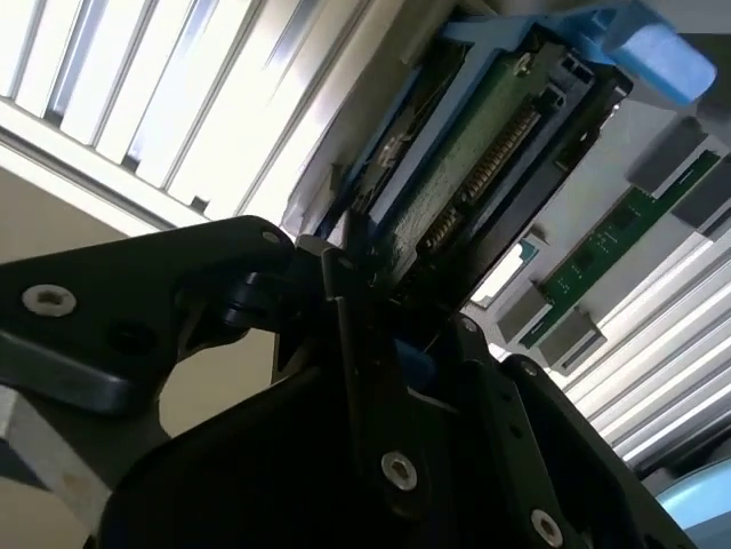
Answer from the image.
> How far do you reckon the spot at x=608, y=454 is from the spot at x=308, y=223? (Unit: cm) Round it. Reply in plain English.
Around 18 cm.
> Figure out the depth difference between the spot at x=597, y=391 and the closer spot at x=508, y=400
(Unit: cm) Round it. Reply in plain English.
Just about 23 cm.
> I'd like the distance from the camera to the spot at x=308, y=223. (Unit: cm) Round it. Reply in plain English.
24 cm, roughly.
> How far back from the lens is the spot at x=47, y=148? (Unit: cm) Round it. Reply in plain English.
Around 25 cm.
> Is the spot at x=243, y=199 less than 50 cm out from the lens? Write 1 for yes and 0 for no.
1
